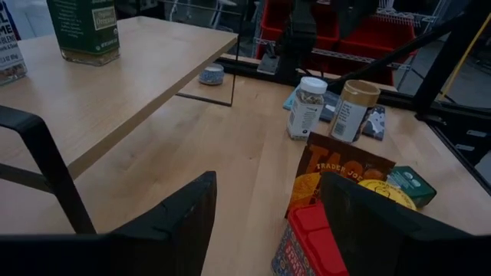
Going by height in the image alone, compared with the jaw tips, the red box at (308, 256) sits lower.
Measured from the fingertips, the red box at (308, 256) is 4 inches away.
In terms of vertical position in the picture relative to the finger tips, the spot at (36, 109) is further up.
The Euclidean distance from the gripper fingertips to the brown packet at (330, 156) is 6 inches.
